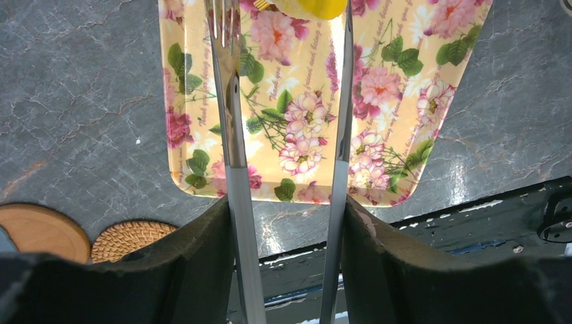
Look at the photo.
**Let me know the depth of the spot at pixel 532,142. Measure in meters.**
about 0.272 m

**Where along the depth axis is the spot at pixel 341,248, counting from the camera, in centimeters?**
about 12.3 cm

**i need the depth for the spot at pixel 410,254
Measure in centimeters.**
about 7.4 cm

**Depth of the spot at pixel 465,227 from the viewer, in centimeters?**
about 31.6 cm

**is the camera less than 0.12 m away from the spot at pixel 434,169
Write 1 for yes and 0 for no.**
0

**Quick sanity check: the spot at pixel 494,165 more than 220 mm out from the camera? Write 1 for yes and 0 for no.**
1

